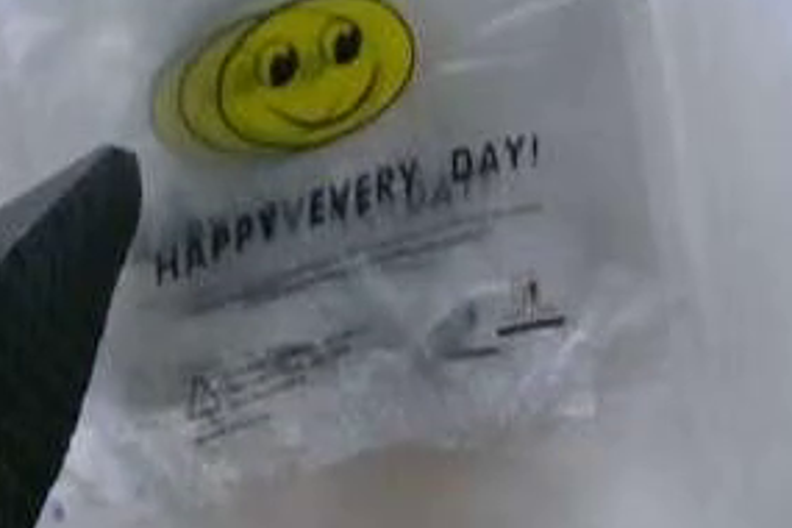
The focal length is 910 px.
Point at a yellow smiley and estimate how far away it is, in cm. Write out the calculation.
Location: (287, 81)
Edges: (156, 128), (412, 34)
Size in pixels = √((412 − 156)² + (128 − 34)²) = 273 px
Physical size ≈ 14.1 cm
Depth = focal length × physical size / size in pixels = 910 × 14.1 / 273 = 47.0 cm
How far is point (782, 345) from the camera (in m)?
0.503
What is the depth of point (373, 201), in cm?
49.5
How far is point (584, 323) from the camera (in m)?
0.487
